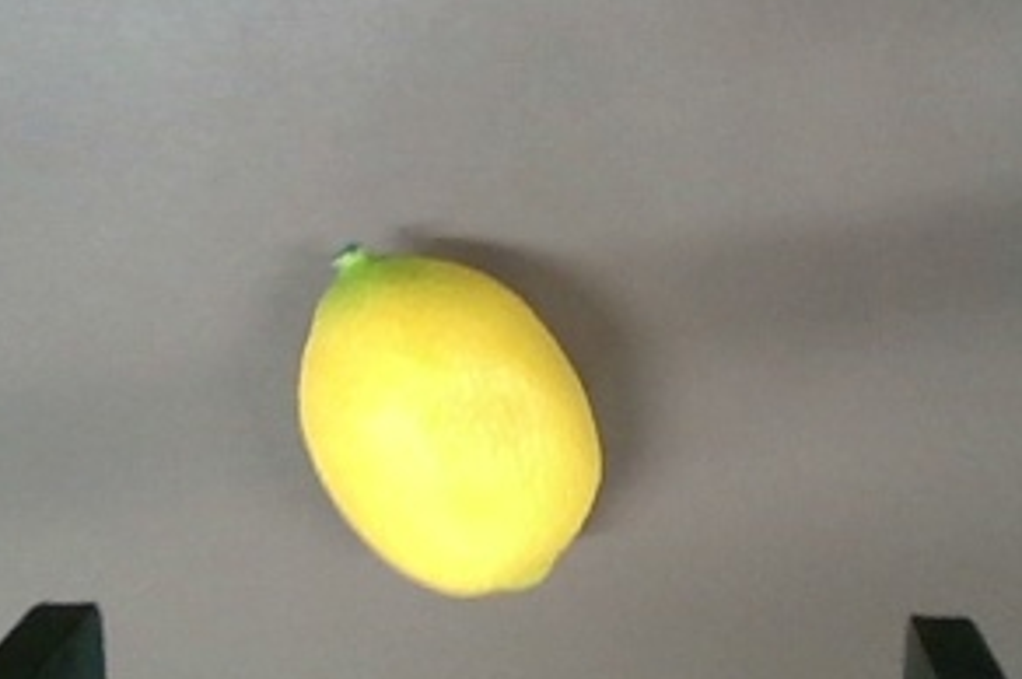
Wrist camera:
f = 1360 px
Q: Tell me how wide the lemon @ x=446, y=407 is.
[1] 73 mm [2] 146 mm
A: 1
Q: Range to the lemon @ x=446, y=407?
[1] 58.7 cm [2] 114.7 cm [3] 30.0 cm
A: 3
